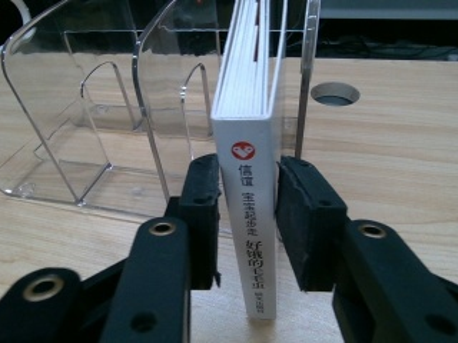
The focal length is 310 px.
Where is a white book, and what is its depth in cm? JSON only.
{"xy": [252, 215], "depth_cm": 9.8}
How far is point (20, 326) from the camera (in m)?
0.05
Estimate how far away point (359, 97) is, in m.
0.32
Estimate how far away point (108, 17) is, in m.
0.25
